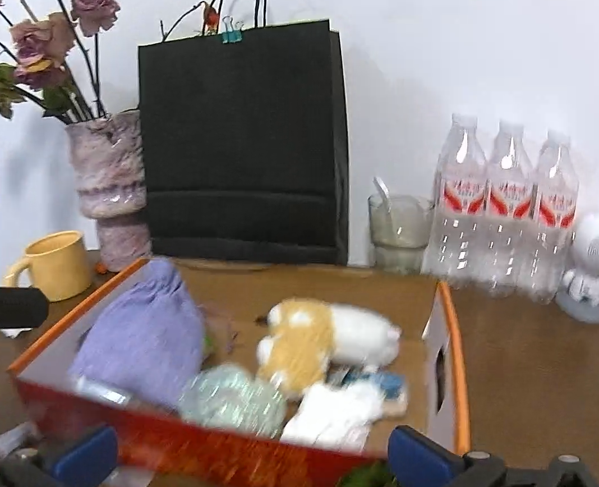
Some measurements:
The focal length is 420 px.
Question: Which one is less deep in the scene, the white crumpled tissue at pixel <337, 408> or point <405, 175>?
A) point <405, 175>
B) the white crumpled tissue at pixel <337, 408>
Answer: B)

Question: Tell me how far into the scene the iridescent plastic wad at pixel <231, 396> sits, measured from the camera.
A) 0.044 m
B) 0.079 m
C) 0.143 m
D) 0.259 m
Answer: D)

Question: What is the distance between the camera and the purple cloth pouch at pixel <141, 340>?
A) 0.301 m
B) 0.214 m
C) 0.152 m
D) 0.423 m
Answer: A)

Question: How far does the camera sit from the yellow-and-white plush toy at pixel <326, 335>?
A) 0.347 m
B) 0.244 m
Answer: A)

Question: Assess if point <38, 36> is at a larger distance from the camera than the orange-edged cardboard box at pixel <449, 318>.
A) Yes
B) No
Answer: A)

